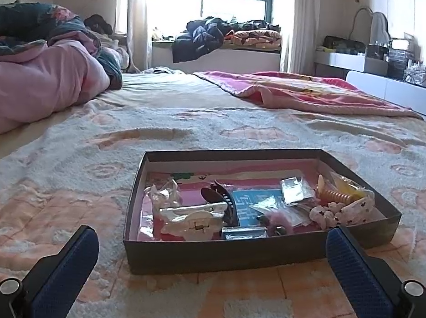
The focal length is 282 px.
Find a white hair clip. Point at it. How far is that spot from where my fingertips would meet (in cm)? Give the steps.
Where the fingertips would meet: pixel (209, 226), depth ≈ 13.1 cm
White hair clip: pixel (191, 218), depth ≈ 28.0 cm
Ahead = object depth − fingertip depth = 28.0 − 13.1 = 14.9 cm
Right of the fingertips ≈ -1.9 cm
Down from the fingertips ≈ 3.2 cm
Total distance = √(ahead² + right² + down²) = √(14.9² + (-1.9)² + 3.2²) = 15.4 cm
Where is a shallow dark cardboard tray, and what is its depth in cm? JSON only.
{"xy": [211, 256], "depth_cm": 23.8}
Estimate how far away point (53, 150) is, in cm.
50.3
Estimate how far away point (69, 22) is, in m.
1.138
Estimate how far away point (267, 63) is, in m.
2.922
